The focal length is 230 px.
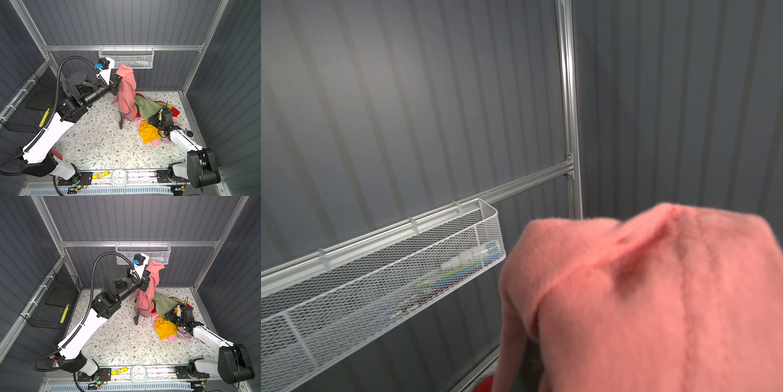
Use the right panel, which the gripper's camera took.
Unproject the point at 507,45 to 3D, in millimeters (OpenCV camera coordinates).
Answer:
(-32, -351, 574)

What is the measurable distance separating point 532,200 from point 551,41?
44.1 centimetres

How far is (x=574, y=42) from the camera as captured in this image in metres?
0.681

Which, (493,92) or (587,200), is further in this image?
(587,200)

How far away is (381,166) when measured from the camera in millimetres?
463

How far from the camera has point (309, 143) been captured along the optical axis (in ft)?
1.312

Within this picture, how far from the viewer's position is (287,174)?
1.287 feet

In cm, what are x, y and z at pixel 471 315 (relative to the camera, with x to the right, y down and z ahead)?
(-13.8, 31.4, 66.6)

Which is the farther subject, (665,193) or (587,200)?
(587,200)

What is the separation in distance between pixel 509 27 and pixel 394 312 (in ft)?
2.044

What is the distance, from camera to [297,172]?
1.309 feet

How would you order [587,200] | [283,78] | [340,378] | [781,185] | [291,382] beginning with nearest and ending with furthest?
[291,382] → [283,78] → [781,185] → [340,378] → [587,200]

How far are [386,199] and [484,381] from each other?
1.593 feet

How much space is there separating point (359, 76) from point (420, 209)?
0.810 feet

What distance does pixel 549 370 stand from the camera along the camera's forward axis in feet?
0.206

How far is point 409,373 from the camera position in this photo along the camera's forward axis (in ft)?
1.907

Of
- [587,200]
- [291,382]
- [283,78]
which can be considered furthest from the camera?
[587,200]

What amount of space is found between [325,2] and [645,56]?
62.4 cm

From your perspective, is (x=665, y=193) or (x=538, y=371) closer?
(x=538, y=371)

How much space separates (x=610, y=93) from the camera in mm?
635

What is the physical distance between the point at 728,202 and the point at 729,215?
59.1 centimetres

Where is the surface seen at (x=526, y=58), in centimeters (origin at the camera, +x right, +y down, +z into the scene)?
(1.6, -34.5, 61.3)

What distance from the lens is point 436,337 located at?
611mm
